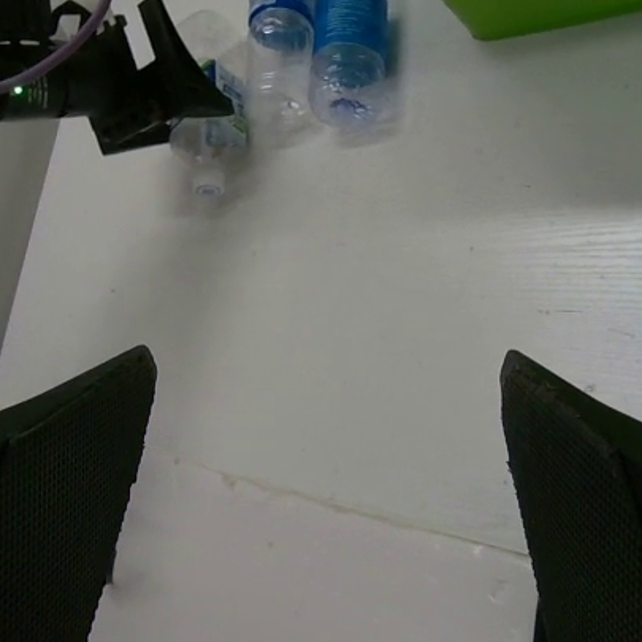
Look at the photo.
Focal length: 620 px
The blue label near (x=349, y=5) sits 44.4 cm from the gripper's fingertips.
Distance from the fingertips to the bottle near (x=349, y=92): 40.8 cm.
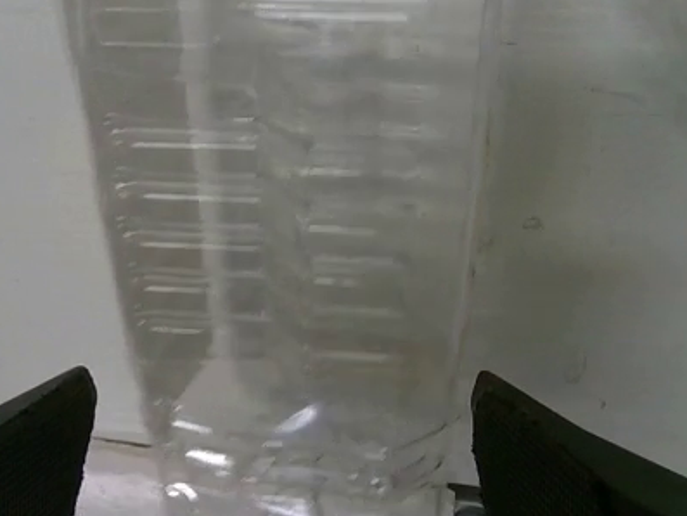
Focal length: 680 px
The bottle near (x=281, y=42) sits 9.5 cm from the gripper's fingertips.
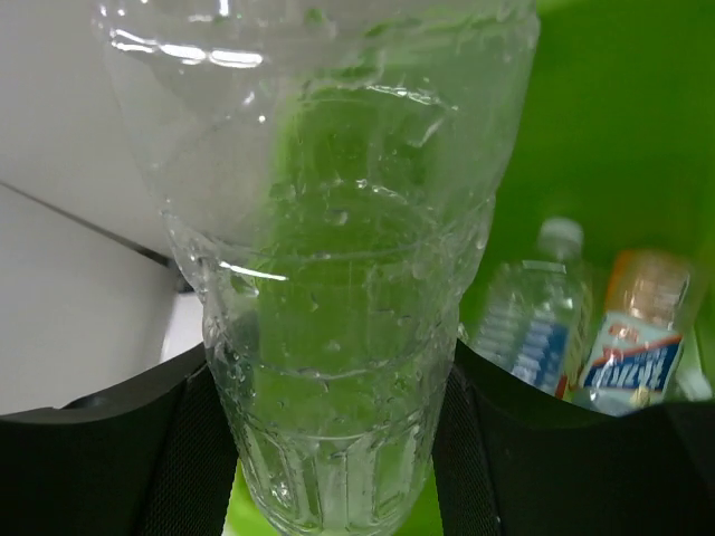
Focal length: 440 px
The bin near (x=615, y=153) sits 28.8 cm from the gripper's fingertips.
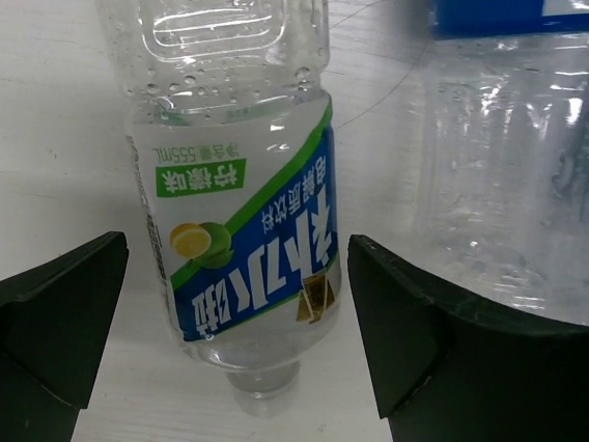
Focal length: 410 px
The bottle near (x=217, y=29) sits 8.3 cm from the gripper's fingertips.
